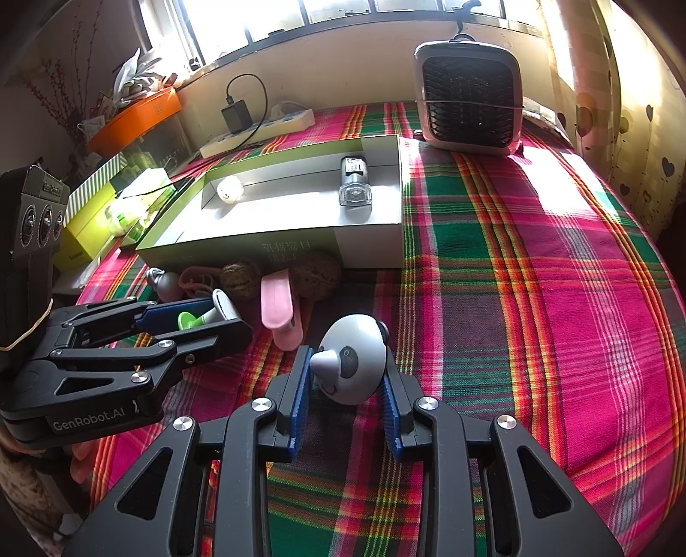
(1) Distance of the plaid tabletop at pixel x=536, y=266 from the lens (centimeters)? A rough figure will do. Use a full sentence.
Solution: The plaid tabletop at pixel x=536, y=266 is at a depth of 14cm.
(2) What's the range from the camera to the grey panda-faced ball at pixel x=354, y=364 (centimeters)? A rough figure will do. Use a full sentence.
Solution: The estimated depth of the grey panda-faced ball at pixel x=354, y=364 from the camera is 10cm.
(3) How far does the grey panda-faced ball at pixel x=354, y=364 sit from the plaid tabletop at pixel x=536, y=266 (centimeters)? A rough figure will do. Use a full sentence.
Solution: Measured in 3D, the distance from the plaid tabletop at pixel x=536, y=266 to the grey panda-faced ball at pixel x=354, y=364 is 14cm.
